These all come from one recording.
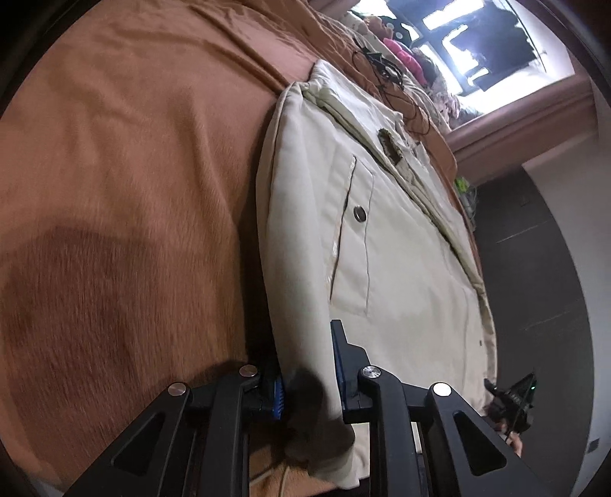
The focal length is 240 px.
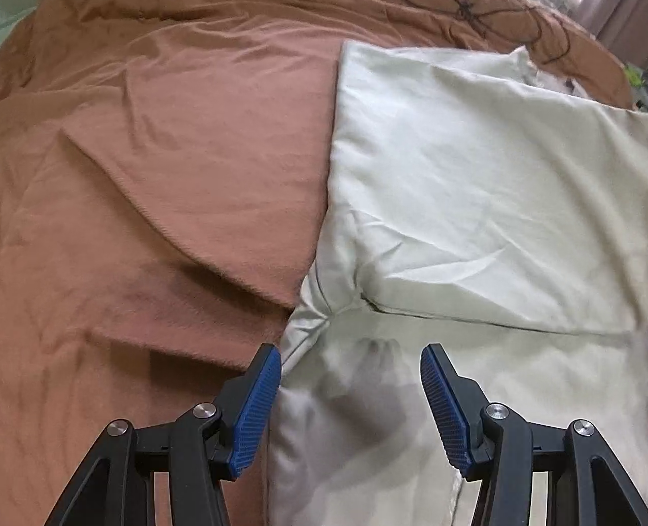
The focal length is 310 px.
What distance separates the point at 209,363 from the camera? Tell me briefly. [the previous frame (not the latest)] Looks like 0.086 m.
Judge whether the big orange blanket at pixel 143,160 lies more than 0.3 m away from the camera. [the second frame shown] no
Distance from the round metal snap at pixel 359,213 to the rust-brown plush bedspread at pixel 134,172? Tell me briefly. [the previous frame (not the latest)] Approximately 0.163 m.
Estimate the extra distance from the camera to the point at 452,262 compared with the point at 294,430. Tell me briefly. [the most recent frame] Looks like 0.039 m.
